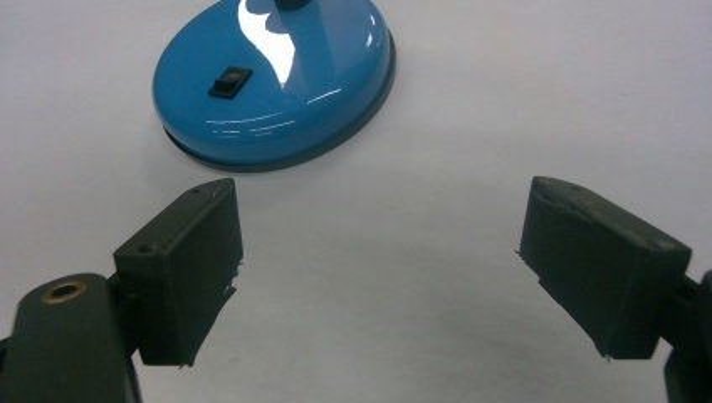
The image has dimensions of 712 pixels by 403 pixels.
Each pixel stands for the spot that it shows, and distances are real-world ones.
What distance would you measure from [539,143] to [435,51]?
0.08m

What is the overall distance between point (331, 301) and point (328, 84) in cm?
10.2

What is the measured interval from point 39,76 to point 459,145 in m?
0.31

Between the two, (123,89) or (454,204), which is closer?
(454,204)

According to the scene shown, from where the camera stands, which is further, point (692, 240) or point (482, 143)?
point (482, 143)

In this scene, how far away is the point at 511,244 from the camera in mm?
146

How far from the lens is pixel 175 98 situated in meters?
0.19

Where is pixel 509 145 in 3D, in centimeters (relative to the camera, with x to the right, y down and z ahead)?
(7.2, -2.6, 17.0)

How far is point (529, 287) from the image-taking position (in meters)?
0.14

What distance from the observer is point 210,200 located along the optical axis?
3.30 inches

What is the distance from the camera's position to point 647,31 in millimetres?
195

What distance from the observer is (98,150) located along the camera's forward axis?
0.22 meters

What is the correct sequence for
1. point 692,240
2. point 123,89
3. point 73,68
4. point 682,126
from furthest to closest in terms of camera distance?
point 73,68
point 123,89
point 682,126
point 692,240

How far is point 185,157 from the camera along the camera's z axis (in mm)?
201

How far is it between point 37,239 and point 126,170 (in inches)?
2.13

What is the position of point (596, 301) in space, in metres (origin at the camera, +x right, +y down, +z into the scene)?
(0.049, 0.020, 0.073)

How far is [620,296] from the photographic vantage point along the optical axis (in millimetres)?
68
